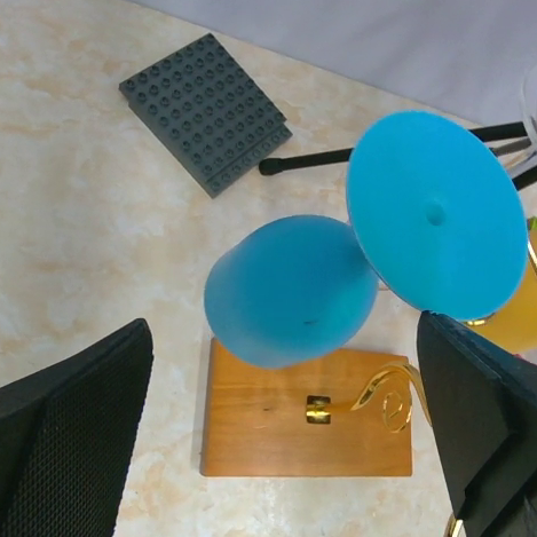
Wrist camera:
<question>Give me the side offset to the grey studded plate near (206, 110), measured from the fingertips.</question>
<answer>left 8.8 cm</answer>
